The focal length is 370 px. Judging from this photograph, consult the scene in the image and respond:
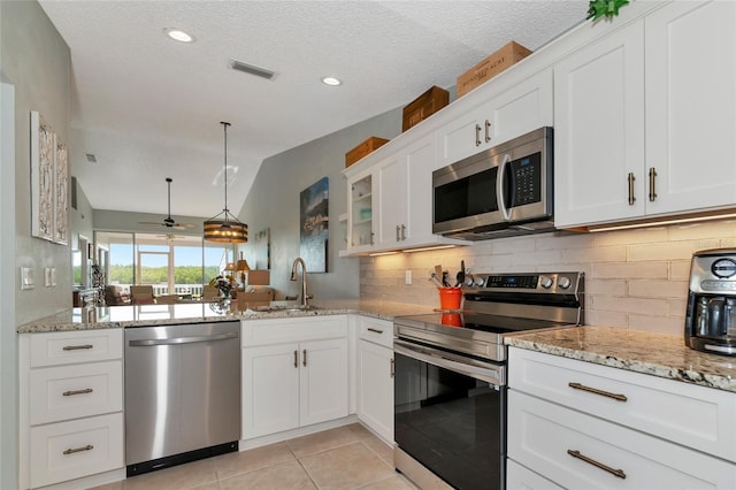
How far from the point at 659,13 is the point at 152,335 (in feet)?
9.32

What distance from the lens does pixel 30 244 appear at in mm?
2080

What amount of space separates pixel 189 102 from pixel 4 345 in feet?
8.65

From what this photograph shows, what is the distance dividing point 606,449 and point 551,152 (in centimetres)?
120

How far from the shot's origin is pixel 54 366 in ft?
6.57

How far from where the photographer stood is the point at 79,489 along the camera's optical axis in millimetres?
2090

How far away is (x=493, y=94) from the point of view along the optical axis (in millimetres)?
2006

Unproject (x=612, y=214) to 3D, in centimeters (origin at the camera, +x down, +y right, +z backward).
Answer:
(-12, 97, -149)

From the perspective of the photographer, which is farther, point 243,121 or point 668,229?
point 243,121

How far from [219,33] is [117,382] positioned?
2234mm

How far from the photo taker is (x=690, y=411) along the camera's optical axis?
1.03 m

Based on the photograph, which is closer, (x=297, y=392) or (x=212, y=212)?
(x=297, y=392)

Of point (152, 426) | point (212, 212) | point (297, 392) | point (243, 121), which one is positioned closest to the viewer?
point (152, 426)

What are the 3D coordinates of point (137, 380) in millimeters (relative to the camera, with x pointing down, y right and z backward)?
(795, -1357, -2205)

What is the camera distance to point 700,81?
122cm

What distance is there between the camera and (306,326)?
8.98 feet

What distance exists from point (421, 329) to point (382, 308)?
83cm

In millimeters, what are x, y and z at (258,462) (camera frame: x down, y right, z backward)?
(1392, -702, -2395)

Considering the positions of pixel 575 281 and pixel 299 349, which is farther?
pixel 299 349

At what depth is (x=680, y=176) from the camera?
1281 millimetres

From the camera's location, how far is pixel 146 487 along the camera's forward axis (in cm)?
213

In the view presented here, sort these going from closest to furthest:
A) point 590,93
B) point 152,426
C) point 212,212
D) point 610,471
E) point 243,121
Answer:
point 610,471 → point 590,93 → point 152,426 → point 243,121 → point 212,212

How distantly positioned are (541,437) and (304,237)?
4181 millimetres
